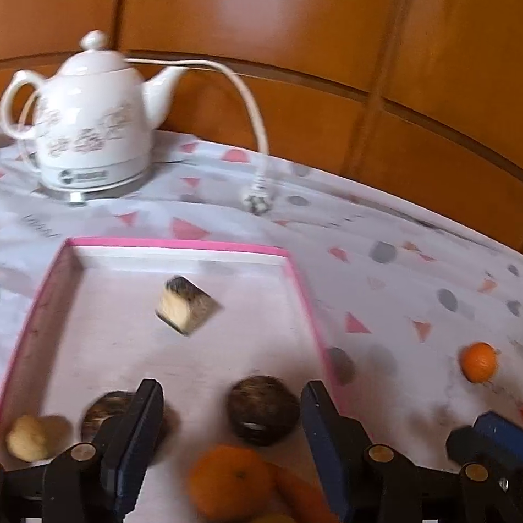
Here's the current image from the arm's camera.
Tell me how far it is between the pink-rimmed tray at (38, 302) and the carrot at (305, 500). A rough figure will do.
The straight-line distance between the pink-rimmed tray and the carrot is 0.20 metres.

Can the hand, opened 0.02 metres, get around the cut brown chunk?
No

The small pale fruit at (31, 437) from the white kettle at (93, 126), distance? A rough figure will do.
A string stretched from the small pale fruit to the white kettle would measure 0.30 metres.

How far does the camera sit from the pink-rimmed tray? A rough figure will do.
From where the picture was taken, the pink-rimmed tray is about 0.20 metres away.

